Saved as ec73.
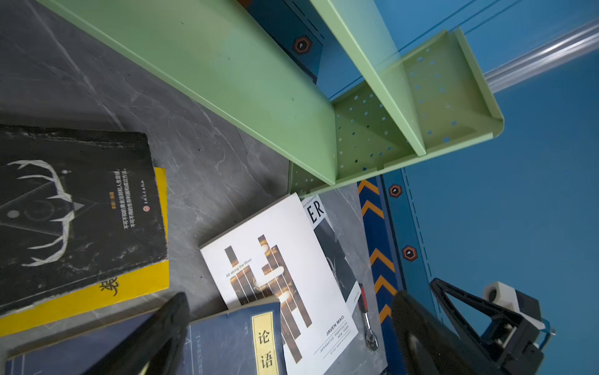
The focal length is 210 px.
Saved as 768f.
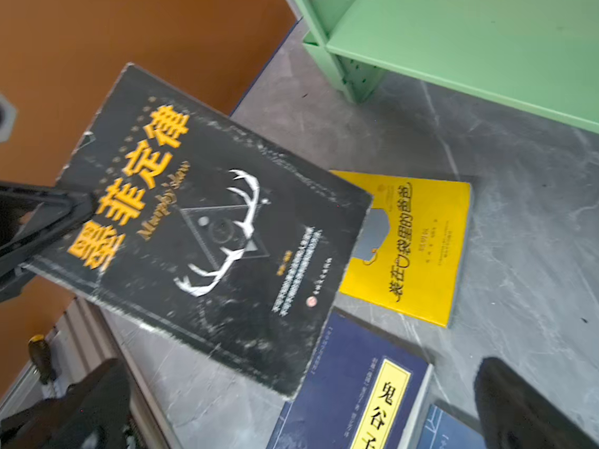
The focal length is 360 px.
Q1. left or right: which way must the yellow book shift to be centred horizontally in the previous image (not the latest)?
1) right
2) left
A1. 1

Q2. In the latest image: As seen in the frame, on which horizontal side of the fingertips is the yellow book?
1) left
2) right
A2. 2

